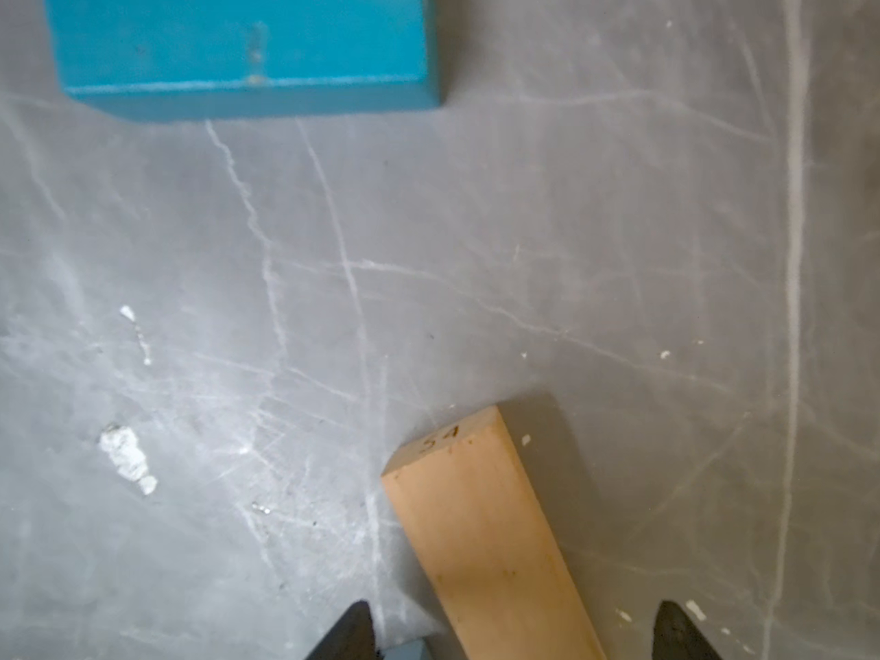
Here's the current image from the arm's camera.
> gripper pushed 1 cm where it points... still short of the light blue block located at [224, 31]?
yes
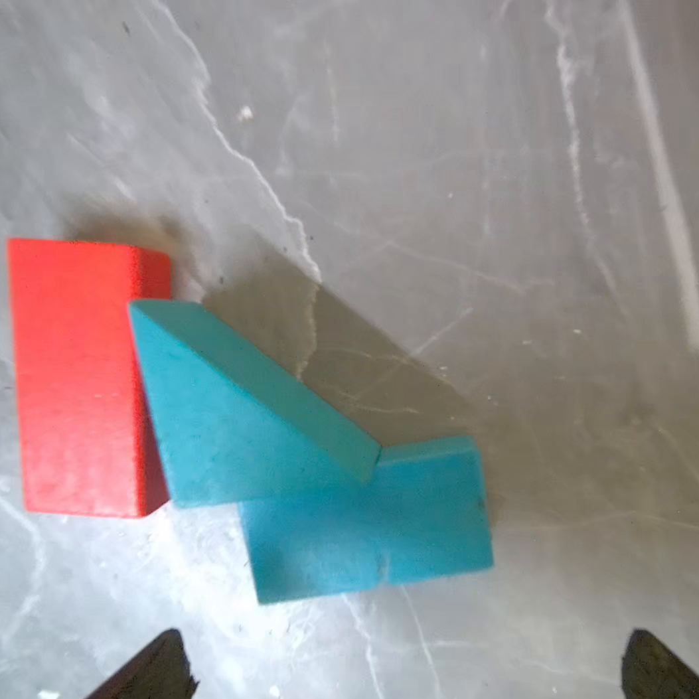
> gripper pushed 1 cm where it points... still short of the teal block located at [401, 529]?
yes
